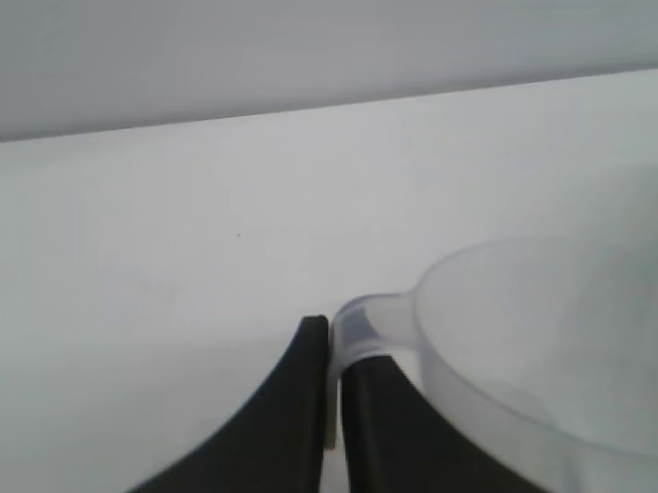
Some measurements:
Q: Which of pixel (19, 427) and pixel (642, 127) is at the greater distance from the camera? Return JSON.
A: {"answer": "pixel (642, 127)"}
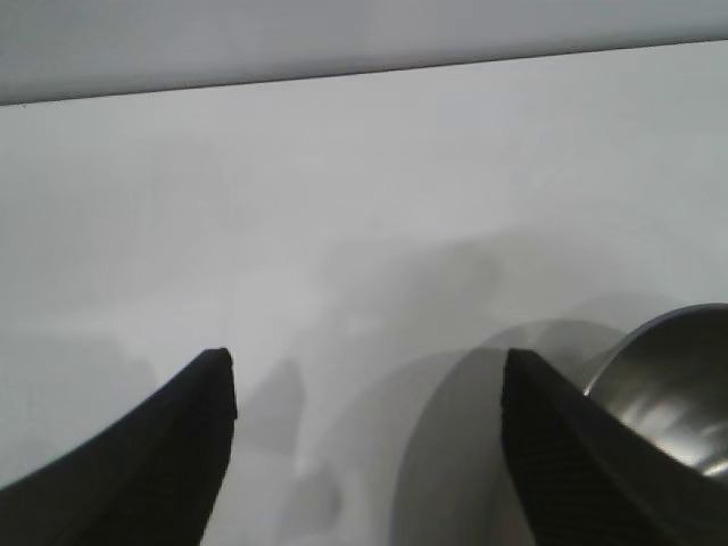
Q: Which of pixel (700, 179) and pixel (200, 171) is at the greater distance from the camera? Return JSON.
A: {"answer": "pixel (700, 179)"}
